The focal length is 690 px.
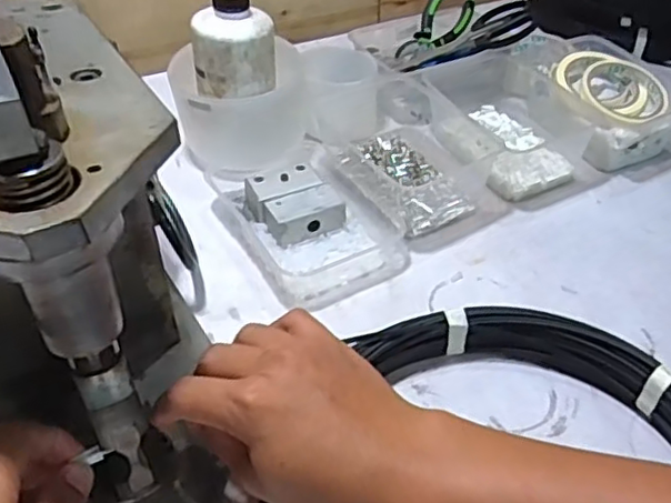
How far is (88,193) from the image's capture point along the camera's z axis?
29.3 centimetres

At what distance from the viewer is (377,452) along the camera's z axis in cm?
34.0

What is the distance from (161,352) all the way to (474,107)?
47.1 cm

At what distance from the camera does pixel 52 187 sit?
0.964 feet

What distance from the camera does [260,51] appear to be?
61.1cm

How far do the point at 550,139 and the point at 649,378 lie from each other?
0.364m

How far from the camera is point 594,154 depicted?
657 mm

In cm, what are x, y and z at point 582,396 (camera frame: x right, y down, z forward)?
(17.5, 10.3, 47.3)

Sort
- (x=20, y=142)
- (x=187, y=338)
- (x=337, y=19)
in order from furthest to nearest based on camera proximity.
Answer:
(x=337, y=19) > (x=187, y=338) > (x=20, y=142)

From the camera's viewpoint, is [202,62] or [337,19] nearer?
[202,62]

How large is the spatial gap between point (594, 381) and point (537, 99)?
0.369m

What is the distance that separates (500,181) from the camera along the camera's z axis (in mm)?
640

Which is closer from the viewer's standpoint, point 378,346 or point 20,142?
point 20,142

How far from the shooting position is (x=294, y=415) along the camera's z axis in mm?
343

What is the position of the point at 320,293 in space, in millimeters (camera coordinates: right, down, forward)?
(-10, 33, 563)

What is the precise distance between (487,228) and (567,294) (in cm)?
10.5

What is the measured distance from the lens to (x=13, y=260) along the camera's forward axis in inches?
11.21

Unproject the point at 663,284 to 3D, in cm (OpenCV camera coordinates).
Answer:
(27.4, 2.8, 54.4)

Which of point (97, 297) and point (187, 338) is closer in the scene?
point (97, 297)

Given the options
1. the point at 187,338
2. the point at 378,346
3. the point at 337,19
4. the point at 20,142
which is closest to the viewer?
the point at 20,142

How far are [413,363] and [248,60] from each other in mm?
302

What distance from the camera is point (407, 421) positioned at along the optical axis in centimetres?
35.4

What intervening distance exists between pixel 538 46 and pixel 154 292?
58.3 centimetres
